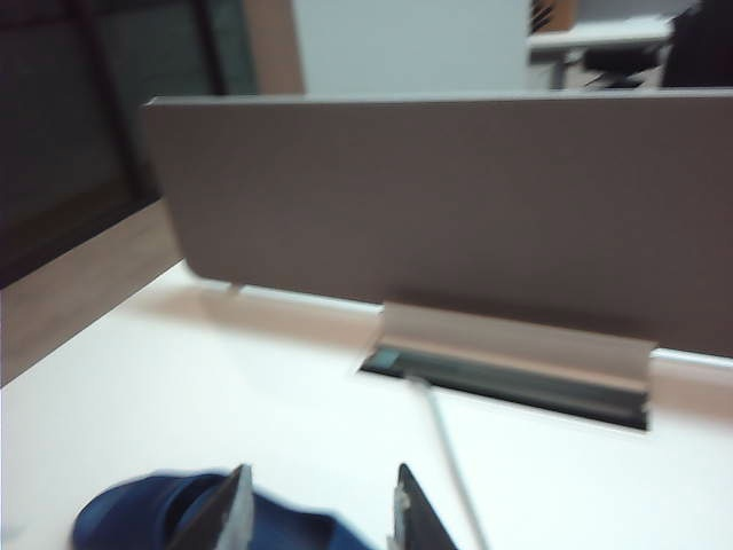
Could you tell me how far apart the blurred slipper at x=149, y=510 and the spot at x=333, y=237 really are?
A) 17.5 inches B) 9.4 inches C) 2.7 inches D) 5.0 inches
A)
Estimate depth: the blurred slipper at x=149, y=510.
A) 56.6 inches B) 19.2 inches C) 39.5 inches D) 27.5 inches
B)
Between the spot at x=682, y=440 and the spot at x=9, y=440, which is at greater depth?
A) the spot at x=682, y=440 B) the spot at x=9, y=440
B)
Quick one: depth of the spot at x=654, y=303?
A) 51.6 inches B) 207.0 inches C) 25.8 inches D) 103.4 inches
C)
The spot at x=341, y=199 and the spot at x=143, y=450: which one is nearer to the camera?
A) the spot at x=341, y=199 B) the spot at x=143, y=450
B)
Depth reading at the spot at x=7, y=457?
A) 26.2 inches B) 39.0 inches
A)
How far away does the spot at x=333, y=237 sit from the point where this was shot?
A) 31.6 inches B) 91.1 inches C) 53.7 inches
A)
